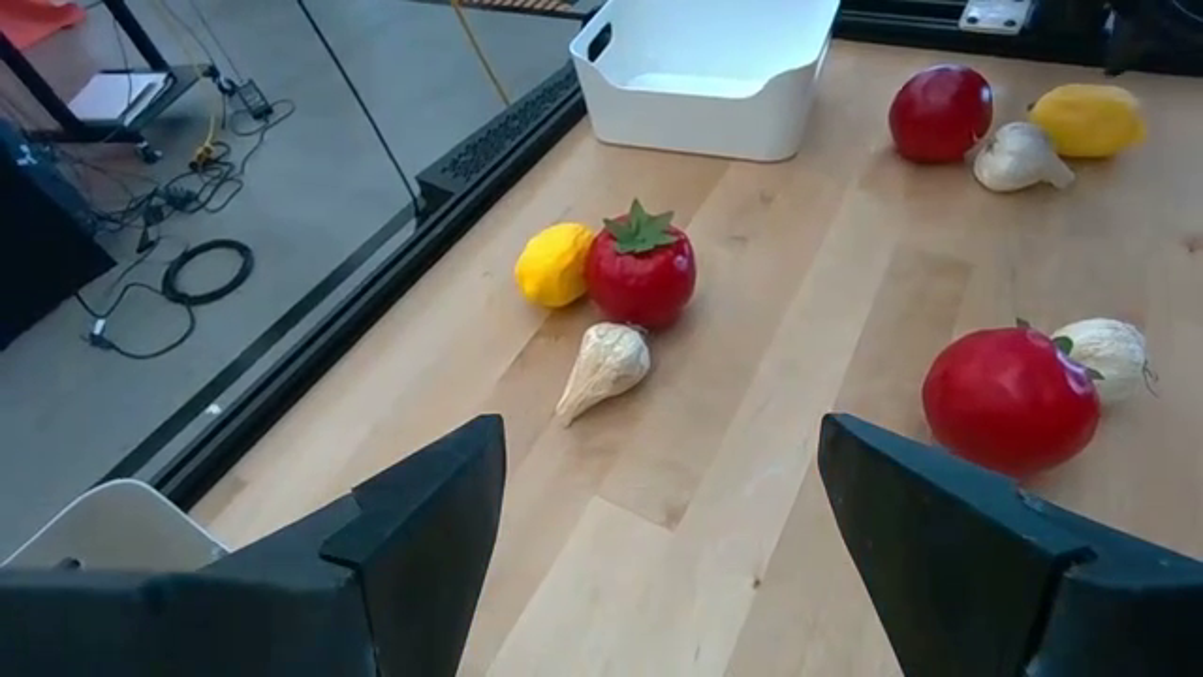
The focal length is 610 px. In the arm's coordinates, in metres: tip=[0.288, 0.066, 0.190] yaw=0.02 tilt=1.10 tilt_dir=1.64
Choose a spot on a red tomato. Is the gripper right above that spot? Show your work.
Red tomato: at (1008, 393)
Going straight down, the gripper lands: below the picture
Offset right in the picture ≈ 0.154 m
Offset up in the picture ≈ 0.104 m
Picture right, in the arm's axes = (cos(yaw), sin(yaw)) = (cos(0.02), sin(0.02)) = (1.000, 0.020)
Picture up, in the arm's axes = (-sin(yaw), cos(yaw)) = (-0.020, 1.000)
Move = offset right * picture right + offset up * picture up = 0.154 * (1.000, 0.020) + 0.104 * (-0.020, 1.000) = (0.152, 0.107) m
Target = tip + move = (0.288, 0.066) + (0.152, 0.107) = (0.440, 0.173) m
Distance to move = sqrt(0.152^2 + 0.107^2) = 0.186 m
Lined up (within 0.02 m)? 0.186 >= 0.02, so no
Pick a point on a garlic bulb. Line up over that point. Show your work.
Garlic bulb: at (611, 365)
Going straight down, the gripper lands: below the picture
Offset right in the picture ≈ -0.024 m
Offset up in the picture ≈ 0.161 m
Picture right, in the arm's axes = (cos(yaw), sin(yaw)) = (cos(0.02), sin(0.02)) = (1.000, 0.020)
Picture up, in the arm's axes = (-sin(yaw), cos(yaw)) = (-0.020, 1.000)
Move = offset right * picture right + offset up * picture up = -0.024 * (1.000, 0.020) + 0.161 * (-0.020, 1.000) = (-0.027, 0.161) m
Target = tip + move = (0.288, 0.066) + (-0.027, 0.161) = (0.261, 0.227) m
Distance to move = sqrt((-0.027)^2 + 0.161^2) = 0.163 m
Lined up before the move (within 0.02 m)? 0.163 >= 0.02, so no
